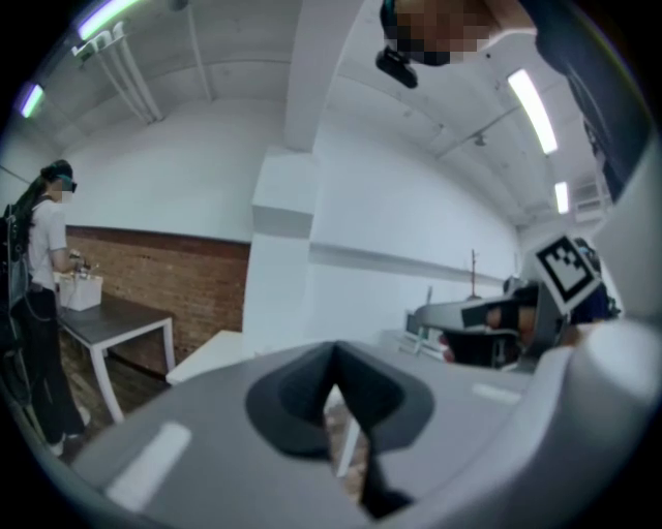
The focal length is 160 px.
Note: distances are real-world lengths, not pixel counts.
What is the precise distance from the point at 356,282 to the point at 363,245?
34.1 cm

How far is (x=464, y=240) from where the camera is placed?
1.749 metres

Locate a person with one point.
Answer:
[42,300]

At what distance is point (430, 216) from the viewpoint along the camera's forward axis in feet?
5.155

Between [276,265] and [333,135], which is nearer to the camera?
[276,265]

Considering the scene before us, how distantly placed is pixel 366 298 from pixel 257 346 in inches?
38.45

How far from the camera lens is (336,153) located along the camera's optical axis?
131.4 centimetres

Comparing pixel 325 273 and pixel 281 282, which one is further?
pixel 325 273

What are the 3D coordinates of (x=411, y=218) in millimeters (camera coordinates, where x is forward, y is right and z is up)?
(1472, 818, 471)

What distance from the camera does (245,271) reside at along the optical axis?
114.0 cm

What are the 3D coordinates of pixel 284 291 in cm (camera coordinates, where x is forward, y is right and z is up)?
(103.1, -32.0, -19.1)

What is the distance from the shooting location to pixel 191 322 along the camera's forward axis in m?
0.967

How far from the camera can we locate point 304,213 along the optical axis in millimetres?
964

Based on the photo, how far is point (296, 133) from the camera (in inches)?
33.47

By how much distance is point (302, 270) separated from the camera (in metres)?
1.078

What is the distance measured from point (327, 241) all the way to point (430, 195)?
1.472 metres

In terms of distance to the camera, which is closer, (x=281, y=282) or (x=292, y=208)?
(x=292, y=208)

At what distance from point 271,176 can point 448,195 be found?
2.203 m
